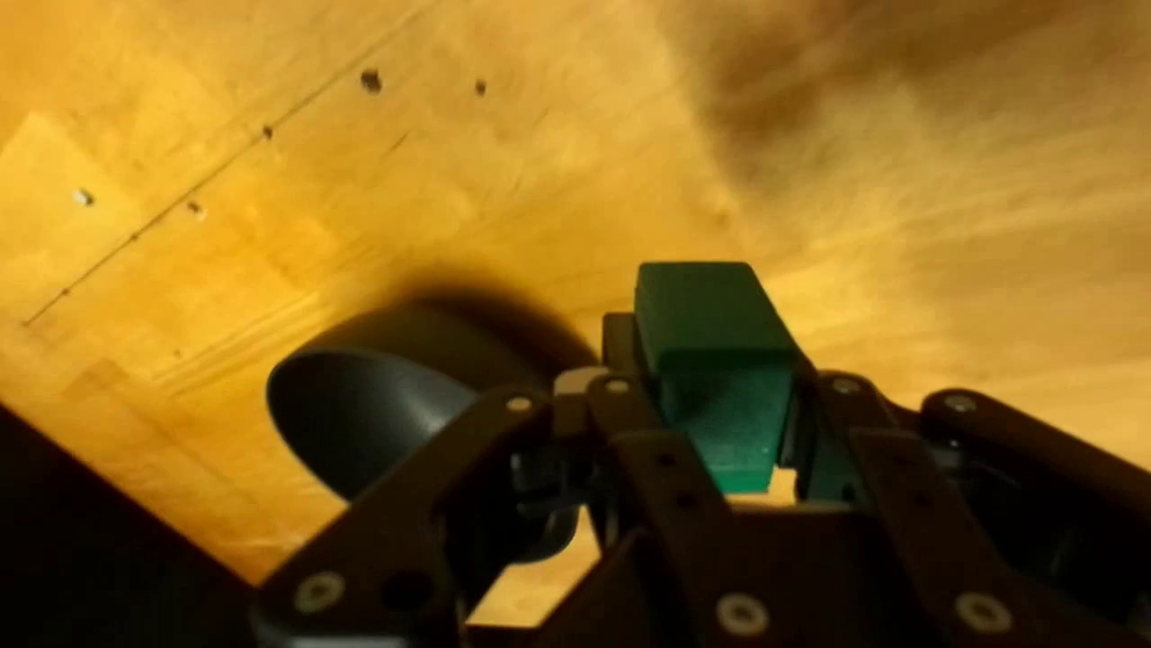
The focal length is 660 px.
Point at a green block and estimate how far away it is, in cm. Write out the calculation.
Location: (721, 352)
Opposite edges: (655, 377), (793, 377)
Size in pixels = 793 - 655 = 138 px
True size: about 2.8 cm
Distance from the camera = focal length * true size / size in pixels = 660 * 2.8 / 138 = 13.4 cm
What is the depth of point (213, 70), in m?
0.31
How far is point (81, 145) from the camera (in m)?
0.37
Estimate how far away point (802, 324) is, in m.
0.29
